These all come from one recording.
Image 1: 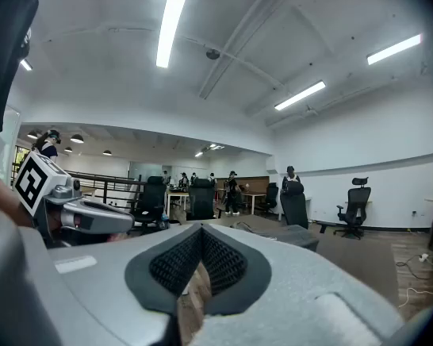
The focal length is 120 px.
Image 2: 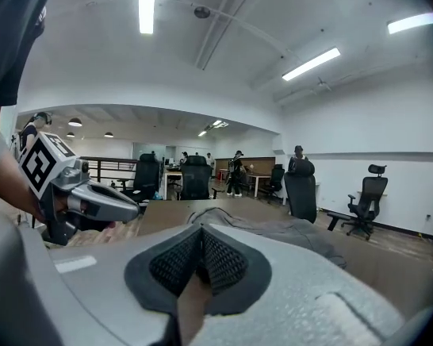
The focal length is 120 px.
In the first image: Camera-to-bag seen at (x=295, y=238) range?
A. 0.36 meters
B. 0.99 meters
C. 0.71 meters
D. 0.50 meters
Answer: D
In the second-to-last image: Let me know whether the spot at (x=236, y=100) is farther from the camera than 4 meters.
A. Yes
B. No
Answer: B
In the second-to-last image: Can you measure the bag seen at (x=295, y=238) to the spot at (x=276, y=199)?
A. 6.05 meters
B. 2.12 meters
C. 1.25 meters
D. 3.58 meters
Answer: D
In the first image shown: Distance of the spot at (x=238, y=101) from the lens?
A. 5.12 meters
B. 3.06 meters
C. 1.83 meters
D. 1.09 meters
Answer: B
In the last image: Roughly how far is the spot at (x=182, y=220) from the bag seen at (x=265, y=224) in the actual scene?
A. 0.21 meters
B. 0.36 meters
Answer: B
